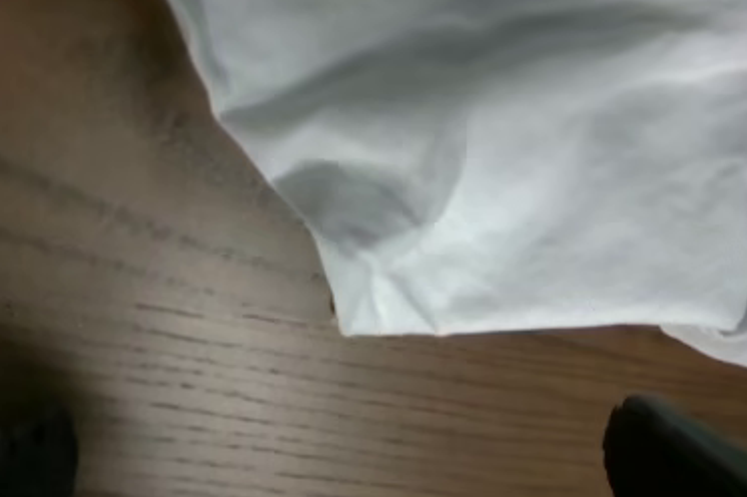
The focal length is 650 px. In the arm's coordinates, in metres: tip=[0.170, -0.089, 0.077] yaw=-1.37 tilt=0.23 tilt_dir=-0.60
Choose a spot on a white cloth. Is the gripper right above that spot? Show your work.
White cloth: pixel (585, 59)
Spot straight below the gripper: (287, 224)
Offset right in the image ≈ 0.080 m
Offset up in the image ≈ 0.046 m
Image right, in the arm's axes = (cos(yaw), sin(yaw)) = (cos(-1.37), sin(-1.37)) = (0.199, -0.980)
Image up, in the arm's axes = (-sin(yaw), cos(yaw)) = (0.980, 0.199)
Move = offset right * image right + offset up * image up = 0.080 * (0.199, -0.980) + 0.046 * (0.980, 0.199) = (0.061, -0.069) m
Goal = tip + move = (0.170, -0.089) + (0.061, -0.069) = (0.231, -0.158) m
Distance to move = sqrt(0.061^2 + (-0.069)^2) = 0.092 m
Lined up (within 0.02 m)? 0.092 >= 0.02, so no
